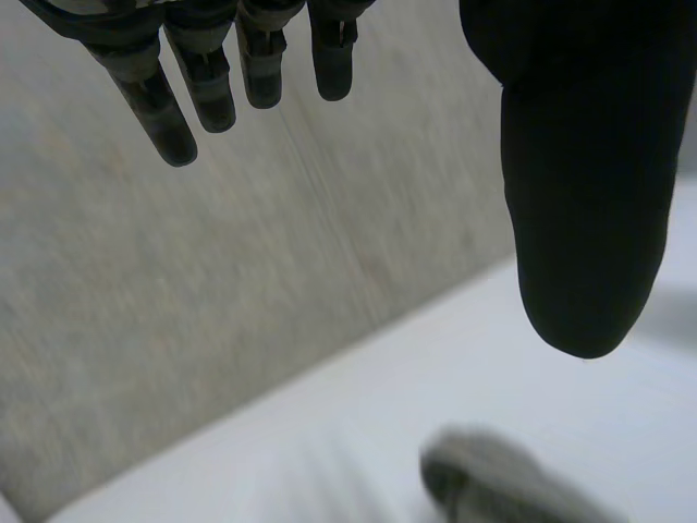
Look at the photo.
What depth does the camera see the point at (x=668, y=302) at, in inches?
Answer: I'd estimate 20.2 in.
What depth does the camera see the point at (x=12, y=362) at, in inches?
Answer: I'd estimate 22.1 in.
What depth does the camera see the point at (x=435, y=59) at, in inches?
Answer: I'd estimate 27.7 in.
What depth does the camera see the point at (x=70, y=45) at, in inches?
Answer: I'd estimate 21.4 in.
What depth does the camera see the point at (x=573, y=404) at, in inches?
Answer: I'd estimate 16.9 in.
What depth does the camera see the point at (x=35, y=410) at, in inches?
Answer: I'd estimate 22.6 in.
